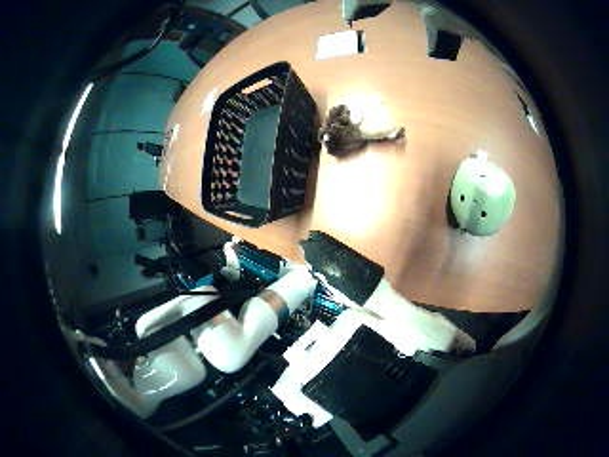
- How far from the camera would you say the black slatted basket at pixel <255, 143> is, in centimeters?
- The camera is 41.0 centimeters from the black slatted basket at pixel <255, 143>.
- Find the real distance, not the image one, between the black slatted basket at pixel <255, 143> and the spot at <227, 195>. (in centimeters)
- About 19.5 centimeters apart.
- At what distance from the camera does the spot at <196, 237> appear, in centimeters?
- 263.0 centimeters from the camera.
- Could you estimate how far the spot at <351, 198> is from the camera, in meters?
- 0.303 meters.
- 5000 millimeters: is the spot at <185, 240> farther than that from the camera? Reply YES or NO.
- NO
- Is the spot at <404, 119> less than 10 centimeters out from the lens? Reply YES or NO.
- NO
